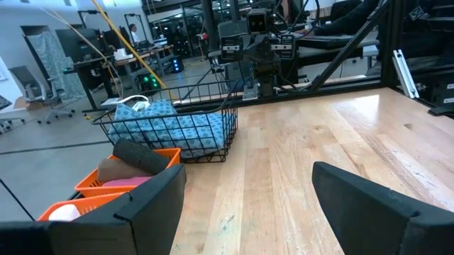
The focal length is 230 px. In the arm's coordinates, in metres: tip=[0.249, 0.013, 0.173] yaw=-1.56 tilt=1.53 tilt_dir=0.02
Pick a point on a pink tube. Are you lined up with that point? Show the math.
Pink tube: pixel (122, 183)
Where the gripper would land if lowered vertically: below the picture
Error right in the picture: about -0.218 m
Error up in the picture: about 0.229 m
Picture right, in the arm's axes = (cos(yaw), sin(yaw)) = (cos(-1.56), sin(-1.56)) = (0.011, -1.000)
Picture up, in the arm's axes = (-sin(yaw), cos(yaw)) = (1.000, 0.011)
Move = error right * picture right + error up * picture up = -0.218 * (0.011, -1.000) + 0.229 * (1.000, 0.011) = (0.227, 0.221) m
Goal = tip + move = (0.249, 0.013) + (0.227, 0.221) = (0.476, 0.234) m
Length of the move = sqrt(0.227^2 + 0.221^2) = 0.317 m
Lined up (within 0.02 m)? 0.317 >= 0.02, so no
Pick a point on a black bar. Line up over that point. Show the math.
Black bar: pixel (142, 157)
Where the gripper would land if lowered vertically: below the picture
Error right in the picture: about -0.185 m
Error up in the picture: about 0.263 m
Picture right, in the arm's axes = (cos(yaw), sin(yaw)) = (cos(-1.56), sin(-1.56)) = (0.011, -1.000)
Picture up, in the arm's axes = (-sin(yaw), cos(yaw)) = (1.000, 0.011)
Move = error right * picture right + error up * picture up = -0.185 * (0.011, -1.000) + 0.263 * (1.000, 0.011) = (0.261, 0.188) m
Goal = tip + move = (0.249, 0.013) + (0.261, 0.188) = (0.510, 0.201) m
Length of the move = sqrt(0.261^2 + 0.188^2) = 0.322 m
Lined up to begin with (within 0.02 m)? 0.322 >= 0.02, so no
